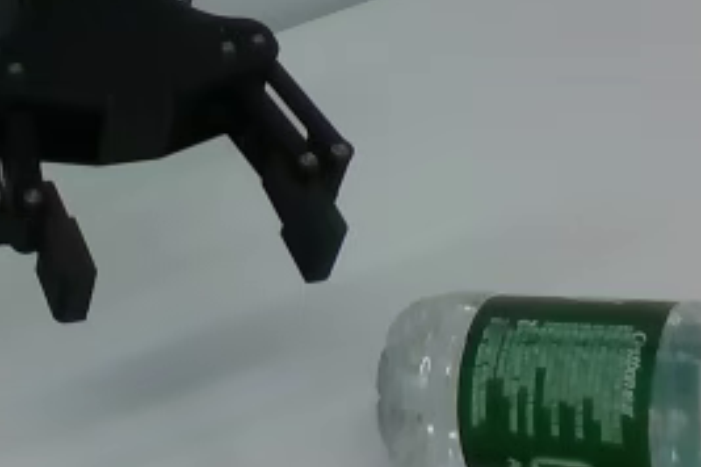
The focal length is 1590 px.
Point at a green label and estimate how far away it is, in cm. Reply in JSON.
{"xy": [552, 379], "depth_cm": 43.0}
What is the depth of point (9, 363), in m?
0.64
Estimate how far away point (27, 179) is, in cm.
41.3
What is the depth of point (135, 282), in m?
0.67
